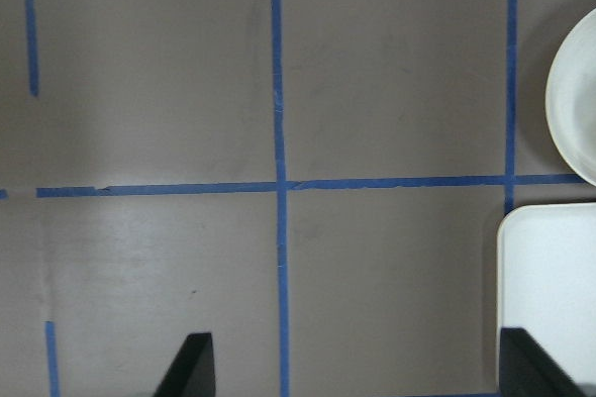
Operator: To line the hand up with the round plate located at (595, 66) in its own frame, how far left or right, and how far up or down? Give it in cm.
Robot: right: 26.9, up: 12.9
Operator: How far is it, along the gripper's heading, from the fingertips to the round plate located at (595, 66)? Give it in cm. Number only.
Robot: 33.4
